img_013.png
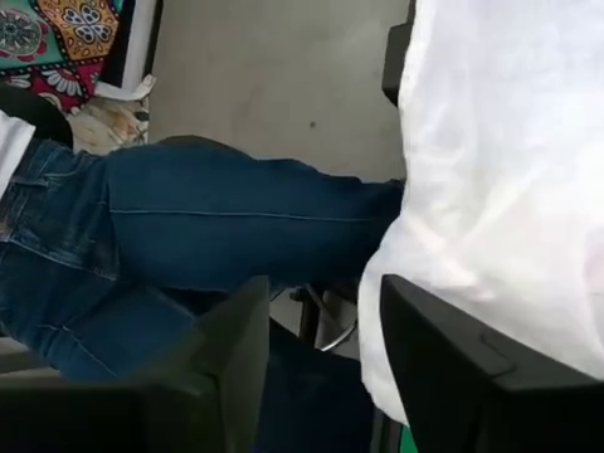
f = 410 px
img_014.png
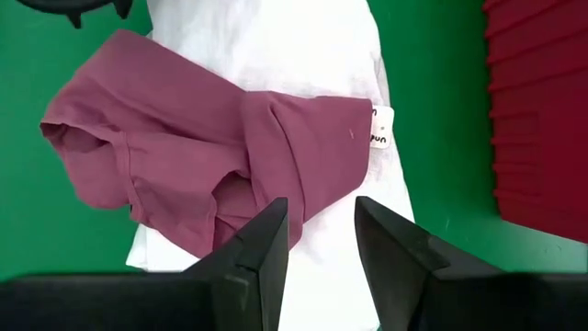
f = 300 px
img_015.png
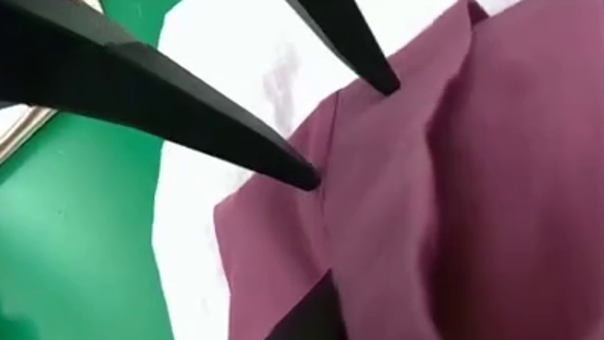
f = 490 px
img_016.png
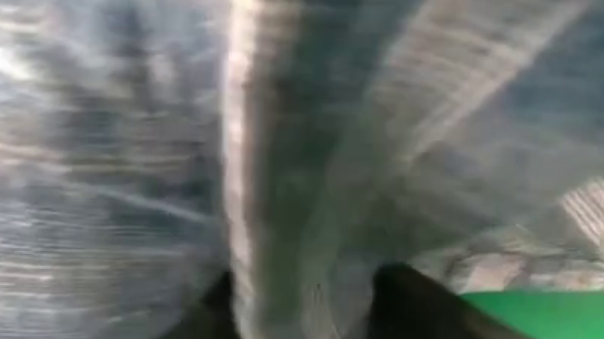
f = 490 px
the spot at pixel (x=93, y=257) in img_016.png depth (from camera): 0.10m
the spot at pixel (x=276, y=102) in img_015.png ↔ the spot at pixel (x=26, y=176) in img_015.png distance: 0.26m
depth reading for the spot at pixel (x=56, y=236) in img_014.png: 0.26m
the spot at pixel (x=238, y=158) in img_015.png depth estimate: 0.11m
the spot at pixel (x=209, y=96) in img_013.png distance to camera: 1.63m
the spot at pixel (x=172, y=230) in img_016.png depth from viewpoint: 0.10m
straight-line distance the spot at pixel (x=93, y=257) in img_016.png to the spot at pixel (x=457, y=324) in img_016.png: 0.07m
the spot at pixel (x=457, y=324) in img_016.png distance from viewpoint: 0.07m
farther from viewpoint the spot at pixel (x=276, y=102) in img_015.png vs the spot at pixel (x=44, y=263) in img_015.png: the spot at pixel (x=44, y=263) in img_015.png
